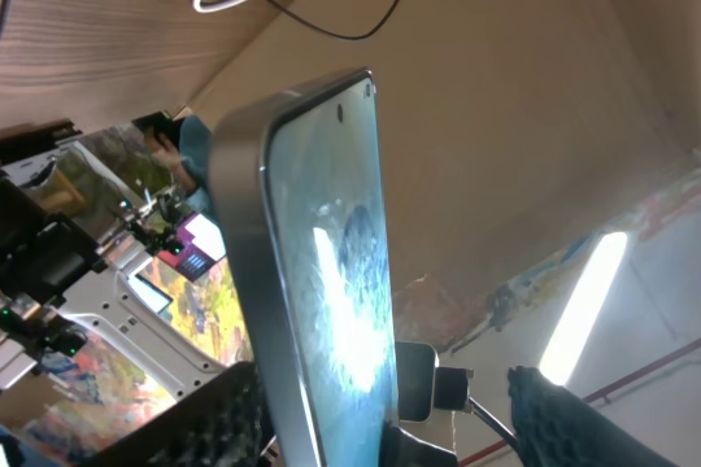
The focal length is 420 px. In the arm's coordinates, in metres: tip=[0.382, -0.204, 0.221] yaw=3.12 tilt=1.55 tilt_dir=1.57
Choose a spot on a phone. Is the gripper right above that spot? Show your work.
Phone: at (294, 161)
Going straight down, the gripper lands at: (361, 357)
Gap right in the picture ≈ 0.023 m, ignoring height (the point only appears left of the landing spot because of the viewpoint)
Gap up in the picture ≈ 0.010 m
Picture right, in the arm's axes = (cos(yaw), sin(yaw)) = (cos(3.12), sin(3.12)) = (-1.000, 0.022)
Picture up, in the arm's axes = (-sin(yaw), cos(yaw)) = (-0.022, -1.000)
Move = gap right * picture right + gap up * picture up = 0.023 * (-1.000, 0.022) + 0.010 * (-0.022, -1.000) = (-0.023, -0.009) m
Target = tip + move = (0.382, -0.204) + (-0.023, -0.009) = (0.359, -0.213) m
Length of the move = sqrt((-0.023)^2 + (-0.009)^2) = 0.025 m
Lined up (within 0.02 m)? 0.025 >= 0.02, so no
